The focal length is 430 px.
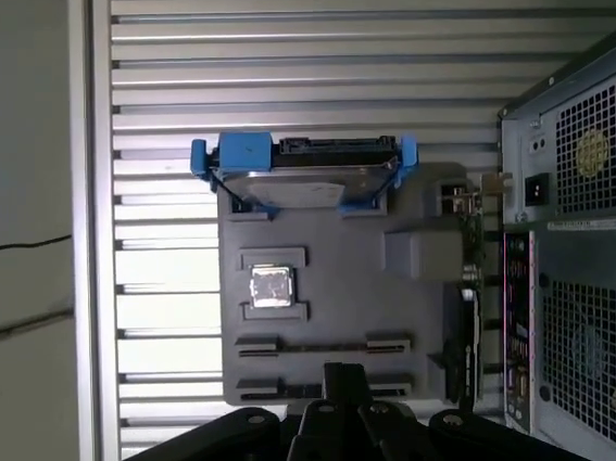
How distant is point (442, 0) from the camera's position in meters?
0.384

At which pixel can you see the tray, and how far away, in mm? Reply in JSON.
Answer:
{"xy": [334, 271], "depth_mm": 370}

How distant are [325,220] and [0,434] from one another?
129.1 cm

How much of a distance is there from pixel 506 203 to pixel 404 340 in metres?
0.148

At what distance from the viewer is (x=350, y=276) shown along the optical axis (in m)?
0.370

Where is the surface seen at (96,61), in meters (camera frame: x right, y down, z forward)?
(-0.188, -0.150, 0.385)

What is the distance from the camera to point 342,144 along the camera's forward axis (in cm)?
22.4

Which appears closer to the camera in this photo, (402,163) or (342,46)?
(402,163)

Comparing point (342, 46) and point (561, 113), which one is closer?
point (561, 113)

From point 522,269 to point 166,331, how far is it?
30.3 cm

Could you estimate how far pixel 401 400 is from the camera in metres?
0.368

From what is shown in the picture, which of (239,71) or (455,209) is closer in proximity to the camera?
(455,209)

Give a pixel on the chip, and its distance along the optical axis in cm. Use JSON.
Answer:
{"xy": [272, 287], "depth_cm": 35.8}

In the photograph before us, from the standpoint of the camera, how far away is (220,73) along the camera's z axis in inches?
15.12

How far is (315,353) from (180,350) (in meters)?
0.119

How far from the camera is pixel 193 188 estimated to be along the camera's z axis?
38.1 cm

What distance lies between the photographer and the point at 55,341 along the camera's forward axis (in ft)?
3.810

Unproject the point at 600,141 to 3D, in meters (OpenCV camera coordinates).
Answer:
(0.184, -0.056, 0.267)

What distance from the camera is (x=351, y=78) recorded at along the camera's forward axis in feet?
1.256
